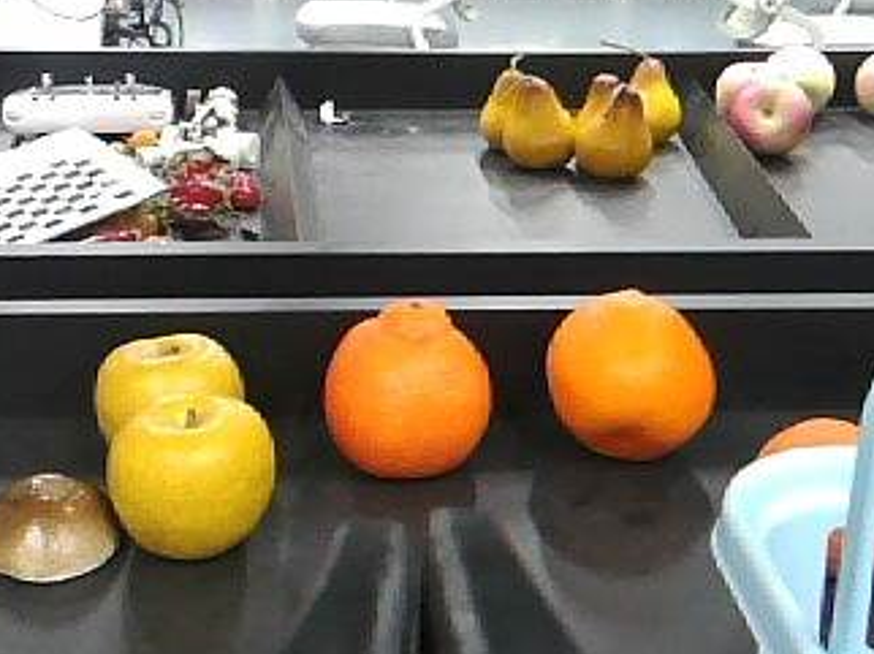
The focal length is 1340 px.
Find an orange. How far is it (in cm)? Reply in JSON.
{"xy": [628, 367], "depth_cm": 72.0}
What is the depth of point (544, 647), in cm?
9.3
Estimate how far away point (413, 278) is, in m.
0.894
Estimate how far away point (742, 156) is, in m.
1.255
